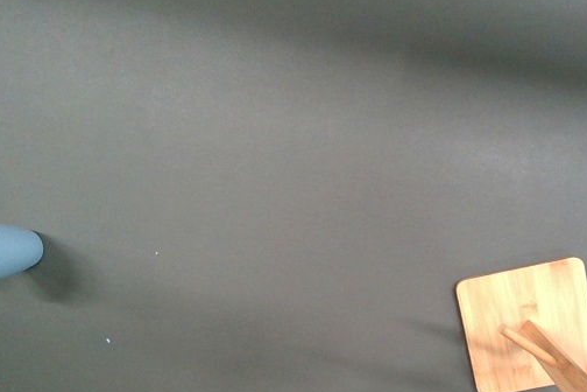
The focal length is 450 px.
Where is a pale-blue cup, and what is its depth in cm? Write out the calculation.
Position in the image: (8, 250)
Edge pixels: (9, 225), (9, 274)
Span in pixels = 274 - 225 = 49 px
Actual span: about 6.6 cm
Depth = focal length * actual span / span in pixels = 450 * 6.6 / 49 = 60.6 cm
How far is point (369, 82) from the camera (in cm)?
55.9
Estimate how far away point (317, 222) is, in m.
0.586
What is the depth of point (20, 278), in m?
0.642
